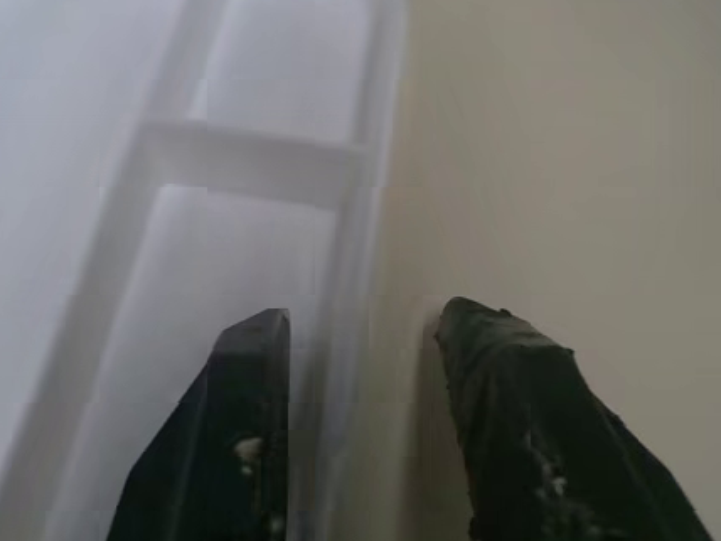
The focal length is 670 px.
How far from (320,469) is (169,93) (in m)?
0.08

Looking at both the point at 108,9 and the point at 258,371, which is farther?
the point at 108,9

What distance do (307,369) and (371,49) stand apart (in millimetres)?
74

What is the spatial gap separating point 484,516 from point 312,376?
0.04 meters

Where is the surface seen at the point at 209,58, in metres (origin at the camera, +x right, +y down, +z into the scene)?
(-0.032, -0.045, 0.138)

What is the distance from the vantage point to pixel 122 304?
11.0 centimetres

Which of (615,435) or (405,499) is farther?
(405,499)

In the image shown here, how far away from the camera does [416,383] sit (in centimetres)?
10.6

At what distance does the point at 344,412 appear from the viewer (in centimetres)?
10.1

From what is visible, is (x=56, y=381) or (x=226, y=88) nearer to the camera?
(x=56, y=381)

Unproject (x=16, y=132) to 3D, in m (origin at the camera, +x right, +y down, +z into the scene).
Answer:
(-0.068, -0.027, 0.126)

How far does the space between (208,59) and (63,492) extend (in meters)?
0.09

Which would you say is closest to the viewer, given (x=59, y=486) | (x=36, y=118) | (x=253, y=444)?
(x=253, y=444)

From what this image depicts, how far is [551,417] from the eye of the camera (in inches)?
2.76

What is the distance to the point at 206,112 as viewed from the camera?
131mm

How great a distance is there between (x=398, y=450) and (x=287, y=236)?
0.04m

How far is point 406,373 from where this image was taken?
106 millimetres

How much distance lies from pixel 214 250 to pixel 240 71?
0.04 m

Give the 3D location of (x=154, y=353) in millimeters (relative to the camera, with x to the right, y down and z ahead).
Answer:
(-33, 13, 106)

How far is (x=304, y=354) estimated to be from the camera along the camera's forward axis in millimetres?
107

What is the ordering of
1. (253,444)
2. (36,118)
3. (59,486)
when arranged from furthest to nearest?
(36,118) > (59,486) > (253,444)

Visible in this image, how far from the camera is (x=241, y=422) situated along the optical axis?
0.07 meters

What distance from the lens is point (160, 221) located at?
0.12 m
